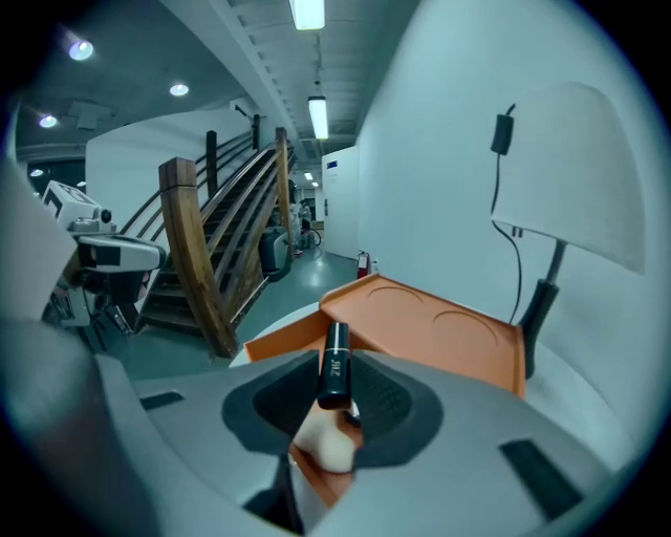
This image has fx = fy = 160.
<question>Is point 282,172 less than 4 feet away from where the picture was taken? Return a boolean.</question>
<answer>False</answer>
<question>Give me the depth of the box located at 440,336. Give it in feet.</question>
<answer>0.5 feet.</answer>
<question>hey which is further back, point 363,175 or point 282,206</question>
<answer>Point 282,206.</answer>
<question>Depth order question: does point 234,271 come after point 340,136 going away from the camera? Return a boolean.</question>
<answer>False</answer>
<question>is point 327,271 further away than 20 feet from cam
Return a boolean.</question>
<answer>False</answer>
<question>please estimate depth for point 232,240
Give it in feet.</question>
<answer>3.9 feet.</answer>
